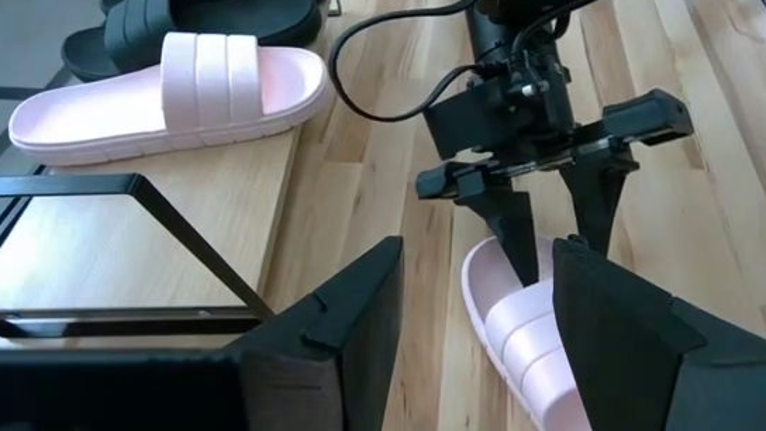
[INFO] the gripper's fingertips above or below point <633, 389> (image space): above
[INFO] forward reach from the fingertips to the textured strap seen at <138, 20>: 32 cm
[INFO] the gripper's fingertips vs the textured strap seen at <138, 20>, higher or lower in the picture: lower
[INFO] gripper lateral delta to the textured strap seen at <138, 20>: left by 28 cm
